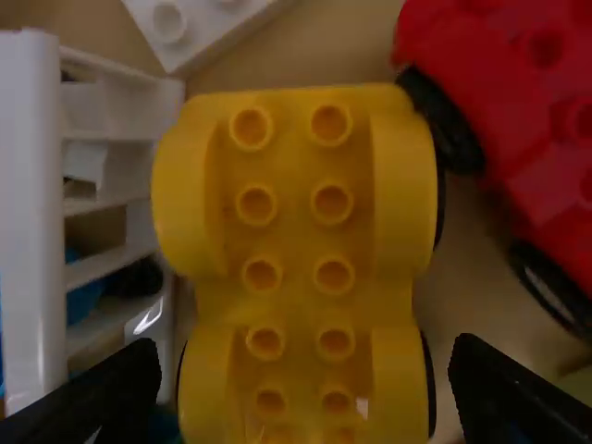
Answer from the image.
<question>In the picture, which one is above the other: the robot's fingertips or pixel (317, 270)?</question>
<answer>In the picture, pixel (317, 270) is above the robot's fingertips.</answer>
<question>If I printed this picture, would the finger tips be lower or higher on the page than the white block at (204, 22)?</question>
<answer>In the picture, the finger tips appear lower than the white block at (204, 22).</answer>
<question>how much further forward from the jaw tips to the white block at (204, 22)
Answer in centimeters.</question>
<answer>The white block at (204, 22): 3.6 centimeters.</answer>
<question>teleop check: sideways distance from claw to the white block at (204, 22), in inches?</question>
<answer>It's 1.0 inches to the left.</answer>
